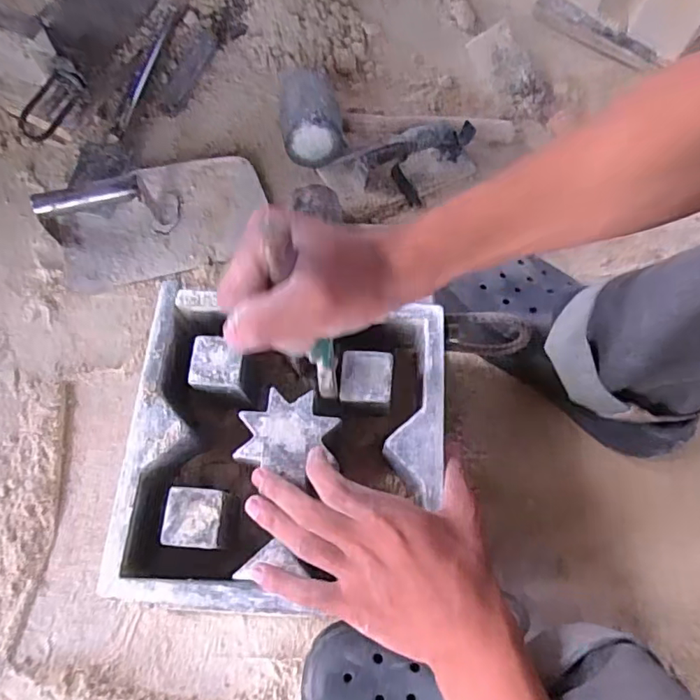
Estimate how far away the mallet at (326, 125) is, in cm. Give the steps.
Edges: (280, 78), (513, 138)
Physical size ~ 29.2 cm
Size in the image = sqrt((513 - 280)**2 + (138 - 78)**2) = 241 px
Focal length ~ 540 px
Distance = focal length * physical size / size in the image = 540 * 29.2 / 241 = 65.4 cm
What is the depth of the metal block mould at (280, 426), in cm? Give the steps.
Edges: (124, 450), (444, 450)
Physical size ~ 25.1 cm
Size in the image = 444 - 124 = 320 px
Distance = focal length * physical size / size in the image = 540 * 25.1 / 320 = 42.4 cm
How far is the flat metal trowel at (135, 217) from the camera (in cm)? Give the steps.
Edges: (57, 242), (264, 191)
Physical size ~ 22.7 cm
Size in the image = sqrt((264 - 57)**2 + (242 - 191)**2) = 213 px
Distance = focal length * physical size / size in the image = 540 * 22.7 / 213 = 57.5 cm
